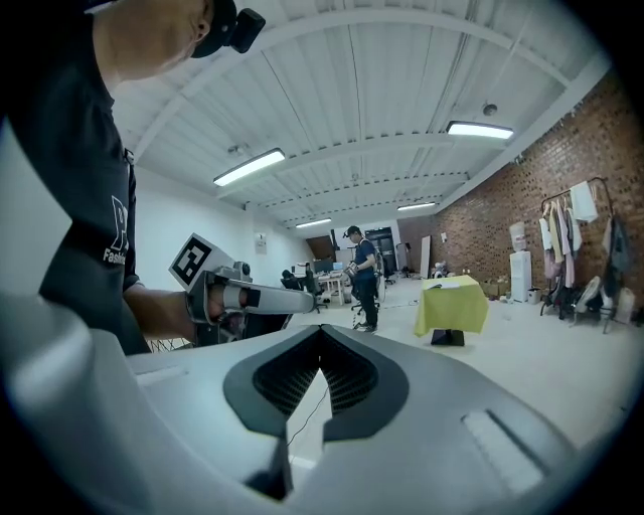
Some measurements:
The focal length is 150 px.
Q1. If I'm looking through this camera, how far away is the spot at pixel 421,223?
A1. About 5.97 meters.

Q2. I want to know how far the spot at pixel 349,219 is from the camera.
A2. 5.12 meters.

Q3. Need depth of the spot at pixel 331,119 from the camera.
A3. It's 1.60 meters away.

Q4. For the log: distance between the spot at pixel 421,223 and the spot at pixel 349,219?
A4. My estimate is 3.52 meters.

